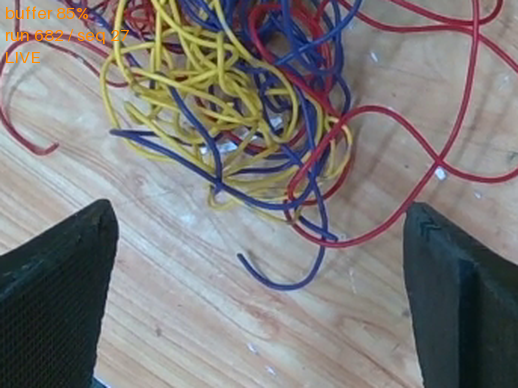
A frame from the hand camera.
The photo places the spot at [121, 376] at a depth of 26 cm.
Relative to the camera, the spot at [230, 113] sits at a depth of 23 cm.
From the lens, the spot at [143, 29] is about 24 cm away.
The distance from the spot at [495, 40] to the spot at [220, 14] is 10 cm.
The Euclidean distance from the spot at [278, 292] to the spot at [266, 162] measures 5 cm.
